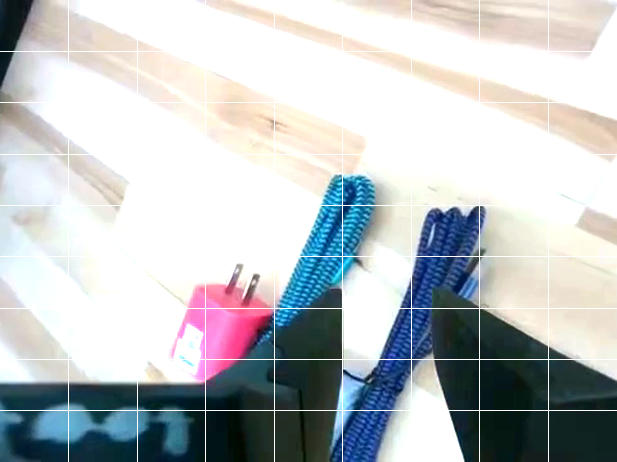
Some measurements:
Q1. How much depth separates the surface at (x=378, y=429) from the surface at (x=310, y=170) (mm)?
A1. 47

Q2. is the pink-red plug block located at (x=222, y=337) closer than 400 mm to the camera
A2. yep

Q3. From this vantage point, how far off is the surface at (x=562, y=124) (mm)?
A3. 164

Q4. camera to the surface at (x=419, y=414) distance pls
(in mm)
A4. 182

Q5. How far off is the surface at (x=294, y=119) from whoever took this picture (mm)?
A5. 237

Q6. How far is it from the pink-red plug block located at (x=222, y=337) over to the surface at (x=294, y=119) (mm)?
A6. 123

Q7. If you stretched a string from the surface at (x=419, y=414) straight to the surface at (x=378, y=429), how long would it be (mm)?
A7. 20

